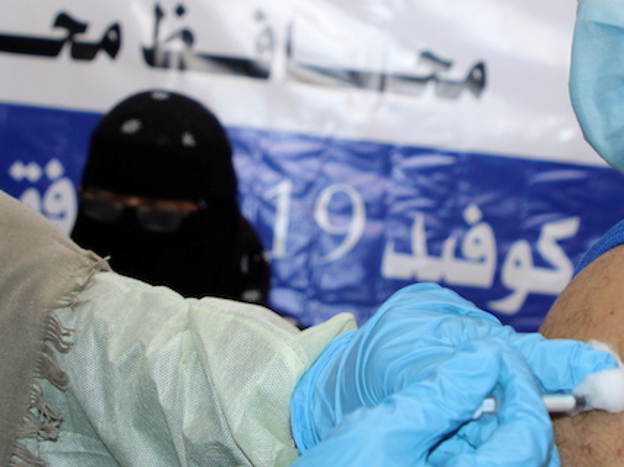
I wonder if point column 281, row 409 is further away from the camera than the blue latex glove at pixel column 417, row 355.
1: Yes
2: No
1: Yes

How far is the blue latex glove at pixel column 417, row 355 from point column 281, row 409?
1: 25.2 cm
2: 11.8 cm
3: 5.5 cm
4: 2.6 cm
2: 11.8 cm

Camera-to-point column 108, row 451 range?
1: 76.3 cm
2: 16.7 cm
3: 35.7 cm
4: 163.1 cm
1: 76.3 cm

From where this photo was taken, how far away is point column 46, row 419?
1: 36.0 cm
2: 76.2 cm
2: 76.2 cm

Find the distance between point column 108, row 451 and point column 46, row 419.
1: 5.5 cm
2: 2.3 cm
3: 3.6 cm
3: 3.6 cm

